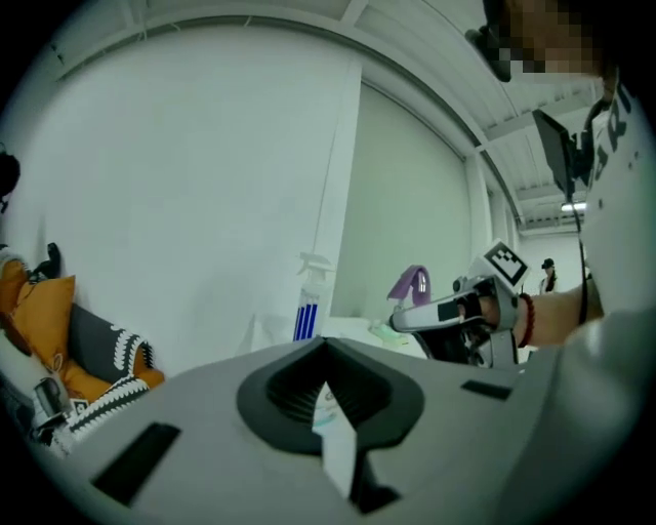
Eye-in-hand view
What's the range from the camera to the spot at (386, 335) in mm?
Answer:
469
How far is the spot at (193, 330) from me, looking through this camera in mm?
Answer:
369
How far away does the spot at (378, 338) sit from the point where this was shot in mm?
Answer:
475
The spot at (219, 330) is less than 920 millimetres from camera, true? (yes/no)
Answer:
yes
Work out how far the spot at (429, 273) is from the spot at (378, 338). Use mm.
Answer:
759
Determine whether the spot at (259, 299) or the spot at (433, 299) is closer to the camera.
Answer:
spot at (259, 299)
